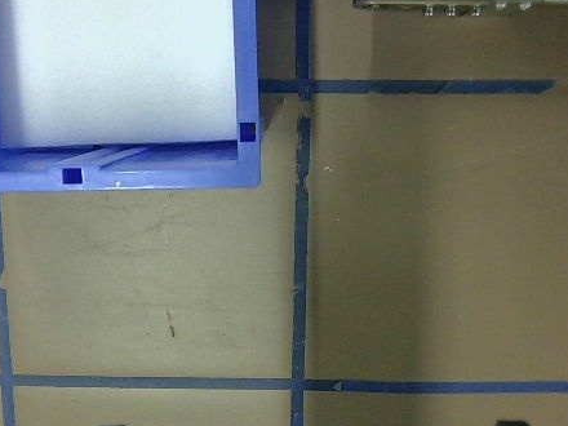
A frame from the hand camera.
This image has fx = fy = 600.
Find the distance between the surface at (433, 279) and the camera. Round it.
about 48 centimeters
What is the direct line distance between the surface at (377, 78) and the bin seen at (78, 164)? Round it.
about 23 centimeters
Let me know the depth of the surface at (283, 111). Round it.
about 45 centimeters
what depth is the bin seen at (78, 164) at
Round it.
about 32 centimeters
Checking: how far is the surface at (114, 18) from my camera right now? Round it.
about 41 centimeters
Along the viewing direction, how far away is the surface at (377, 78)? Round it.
about 45 centimeters
